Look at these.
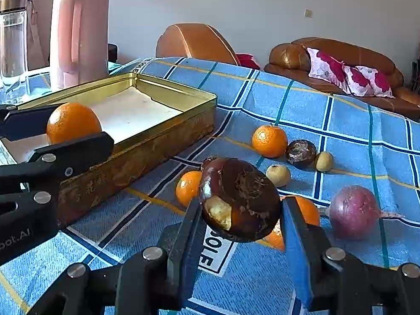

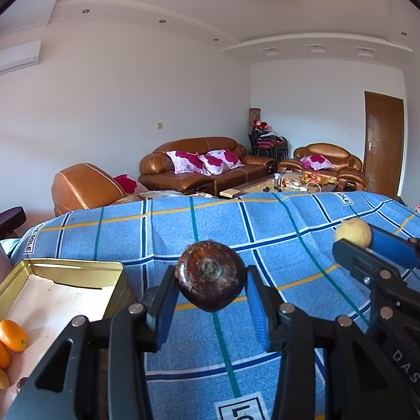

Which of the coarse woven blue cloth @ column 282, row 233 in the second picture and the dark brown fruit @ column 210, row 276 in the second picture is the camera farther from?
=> The coarse woven blue cloth is the more distant one.
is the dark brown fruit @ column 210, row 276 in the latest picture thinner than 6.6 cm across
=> Yes.
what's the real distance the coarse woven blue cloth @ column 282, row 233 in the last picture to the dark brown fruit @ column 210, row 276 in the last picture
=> Approximately 21.6 cm.
